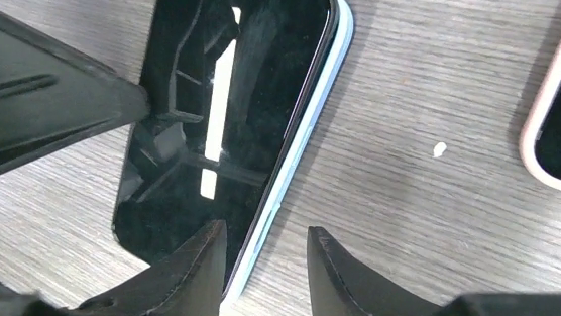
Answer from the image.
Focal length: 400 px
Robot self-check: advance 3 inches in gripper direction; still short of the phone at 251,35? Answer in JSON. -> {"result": false}
